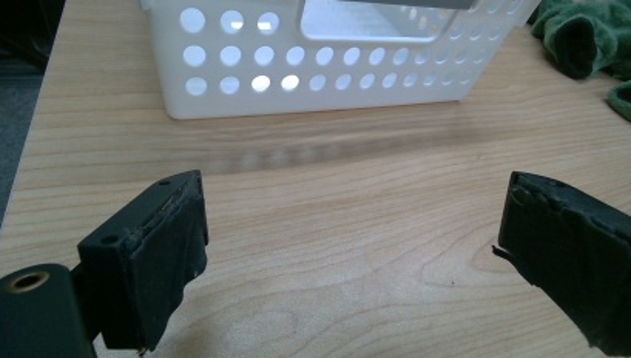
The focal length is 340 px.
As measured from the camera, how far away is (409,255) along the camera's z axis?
0.147 meters

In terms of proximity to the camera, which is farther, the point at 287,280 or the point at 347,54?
the point at 347,54

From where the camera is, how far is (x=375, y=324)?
124 millimetres

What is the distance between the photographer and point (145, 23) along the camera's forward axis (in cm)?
23.0

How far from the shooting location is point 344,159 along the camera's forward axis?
0.592ft

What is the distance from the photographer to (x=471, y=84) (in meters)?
0.229

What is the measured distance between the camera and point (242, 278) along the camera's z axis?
126mm

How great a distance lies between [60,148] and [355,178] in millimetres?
137

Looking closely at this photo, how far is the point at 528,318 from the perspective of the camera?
0.452ft

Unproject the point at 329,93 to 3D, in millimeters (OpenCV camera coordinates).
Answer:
(8, -49, 190)

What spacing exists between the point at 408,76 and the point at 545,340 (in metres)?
0.148

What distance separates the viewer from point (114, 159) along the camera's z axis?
0.151 metres

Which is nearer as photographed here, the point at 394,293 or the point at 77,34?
the point at 394,293

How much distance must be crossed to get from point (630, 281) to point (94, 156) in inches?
7.19

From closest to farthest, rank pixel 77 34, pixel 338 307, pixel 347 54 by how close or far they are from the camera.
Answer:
pixel 338 307 < pixel 347 54 < pixel 77 34

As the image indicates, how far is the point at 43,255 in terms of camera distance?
11.7 centimetres

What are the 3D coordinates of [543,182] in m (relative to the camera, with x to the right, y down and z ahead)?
(0.058, 0.001, 0.084)

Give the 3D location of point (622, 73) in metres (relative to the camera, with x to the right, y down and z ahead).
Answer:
(0.298, -0.103, 0.320)

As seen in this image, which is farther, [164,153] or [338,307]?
[164,153]

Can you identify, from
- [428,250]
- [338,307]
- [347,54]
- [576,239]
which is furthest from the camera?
[347,54]

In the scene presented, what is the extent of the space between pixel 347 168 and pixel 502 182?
0.303ft

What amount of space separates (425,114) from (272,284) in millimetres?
156

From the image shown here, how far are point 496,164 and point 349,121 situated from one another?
0.092m
